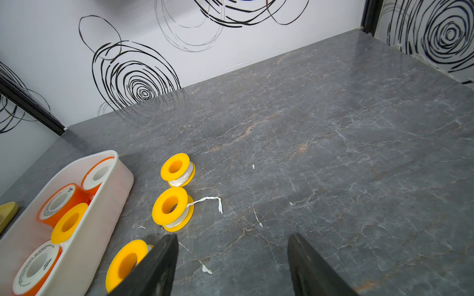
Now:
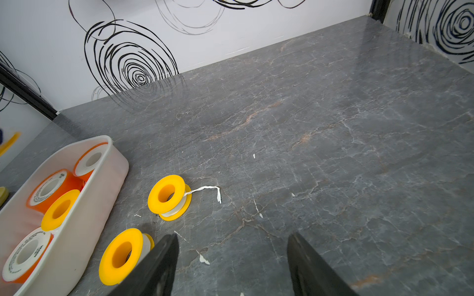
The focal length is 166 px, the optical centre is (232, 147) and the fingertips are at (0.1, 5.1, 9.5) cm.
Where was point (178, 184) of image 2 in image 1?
[181, 196]
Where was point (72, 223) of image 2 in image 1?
[81, 236]
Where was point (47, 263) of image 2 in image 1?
[56, 276]
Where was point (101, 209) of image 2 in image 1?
[107, 222]
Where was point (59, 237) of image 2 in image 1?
[69, 250]
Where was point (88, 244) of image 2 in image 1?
[95, 256]
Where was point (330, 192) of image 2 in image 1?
[327, 200]
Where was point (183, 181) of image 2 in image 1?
[185, 193]
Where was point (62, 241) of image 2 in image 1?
[71, 254]
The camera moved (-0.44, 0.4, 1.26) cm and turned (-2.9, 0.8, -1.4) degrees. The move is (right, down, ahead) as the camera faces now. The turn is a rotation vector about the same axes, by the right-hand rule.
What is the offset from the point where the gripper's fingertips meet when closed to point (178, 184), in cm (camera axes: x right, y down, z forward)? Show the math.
In image 1: (181, 196)
Lens distortion: small
With the camera's turn undone = (181, 196) rotated by (2.9, -0.8, 1.4) degrees = (178, 186)
Shift in y = 186 - 184 = 2 px, too small to triangulate
Depth by eye ≈ 24.6 cm
Right of the camera ≈ -8.0 cm
Down from the camera ≈ 5.2 cm
From the fingertips = (right, down, depth) - fingertips = (-8.0, 5.2, 24.6) - (0.1, 5.1, 9.5) = (-8.1, 0.1, 15.1) cm
Between the fingers? no
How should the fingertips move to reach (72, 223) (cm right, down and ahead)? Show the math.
In image 1: (81, 236)
Lens distortion: small
With the camera's turn undone = (81, 236) rotated by (2.9, -0.8, 1.4) degrees = (79, 223)
Shift in x = 79 - 72 = 7 px, too small to triangulate
Depth by eye ≈ 21.3 cm
Right of the camera ≈ -20.5 cm
Down from the camera ≈ 9.1 cm
From the fingertips = (right, down, depth) - fingertips = (-20.5, 9.1, 21.3) - (0.1, 5.1, 9.5) = (-20.6, 4.0, 11.8) cm
Between the fingers? no
